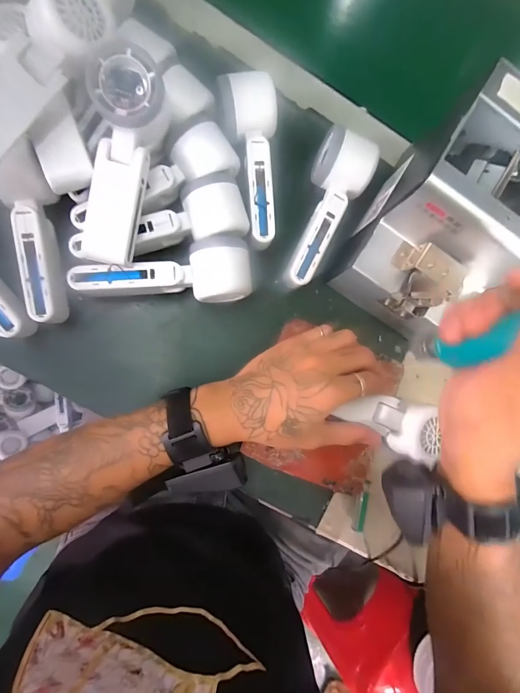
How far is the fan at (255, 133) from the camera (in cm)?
34.6
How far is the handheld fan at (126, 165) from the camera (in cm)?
30.4
